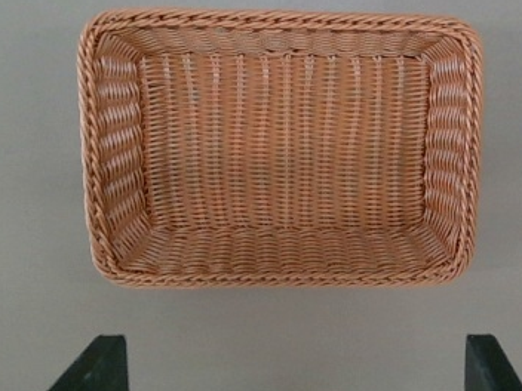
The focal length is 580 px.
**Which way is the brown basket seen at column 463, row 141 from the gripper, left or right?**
Right

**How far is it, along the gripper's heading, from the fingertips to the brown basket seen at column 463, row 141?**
Approximately 14 inches

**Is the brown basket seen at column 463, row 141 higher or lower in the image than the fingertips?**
Higher

